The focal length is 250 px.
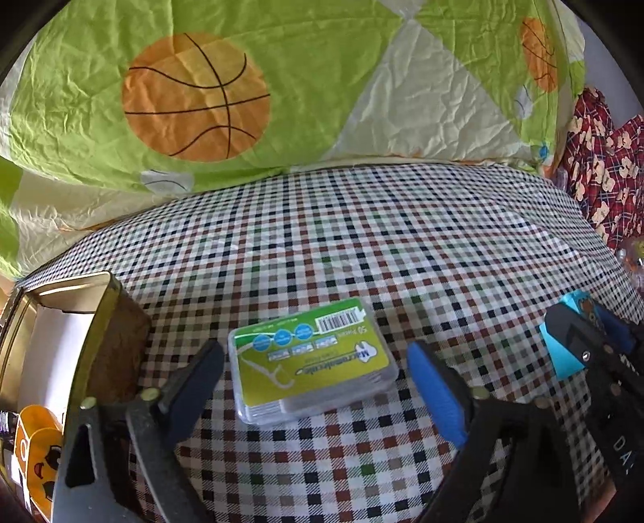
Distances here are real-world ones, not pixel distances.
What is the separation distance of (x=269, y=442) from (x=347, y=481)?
4.4 centimetres

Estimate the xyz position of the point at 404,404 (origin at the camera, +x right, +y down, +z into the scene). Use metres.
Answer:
(0.047, 0.068, 0.111)

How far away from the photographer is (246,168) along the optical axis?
10.14 inches

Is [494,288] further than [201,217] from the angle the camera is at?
No

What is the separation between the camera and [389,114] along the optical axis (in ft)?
0.764

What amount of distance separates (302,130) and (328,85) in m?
0.059

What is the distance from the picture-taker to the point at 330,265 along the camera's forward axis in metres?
0.184

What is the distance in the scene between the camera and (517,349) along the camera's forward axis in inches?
4.69

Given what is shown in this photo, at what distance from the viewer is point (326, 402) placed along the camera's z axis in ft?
0.309

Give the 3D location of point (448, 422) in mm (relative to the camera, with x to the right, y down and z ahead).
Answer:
(47, 52, 65)

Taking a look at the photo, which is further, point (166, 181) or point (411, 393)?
point (166, 181)

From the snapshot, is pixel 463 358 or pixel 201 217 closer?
pixel 463 358

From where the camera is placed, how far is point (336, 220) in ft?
0.720

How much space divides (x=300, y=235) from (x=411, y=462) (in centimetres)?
18.6

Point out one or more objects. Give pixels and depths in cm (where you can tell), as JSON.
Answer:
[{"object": "orange toy block", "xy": [38, 450]}, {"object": "gold-rimmed tin box", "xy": [86, 322]}, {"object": "checked bedsheet", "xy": [402, 241], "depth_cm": 19.6}]

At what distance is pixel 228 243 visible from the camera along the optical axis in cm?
21.0

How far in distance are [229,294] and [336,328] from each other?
0.090m

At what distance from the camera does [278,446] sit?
0.101 m
